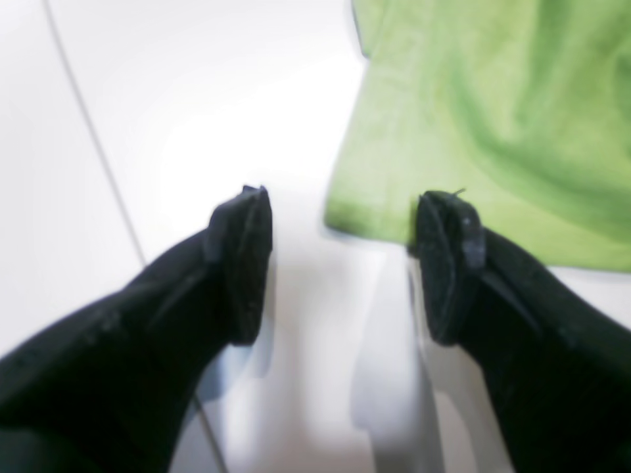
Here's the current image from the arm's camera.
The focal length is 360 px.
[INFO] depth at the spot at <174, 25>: 15.2 centimetres
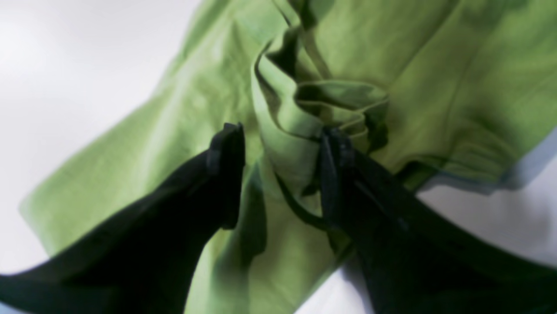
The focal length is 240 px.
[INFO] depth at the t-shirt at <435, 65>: 12.1 centimetres
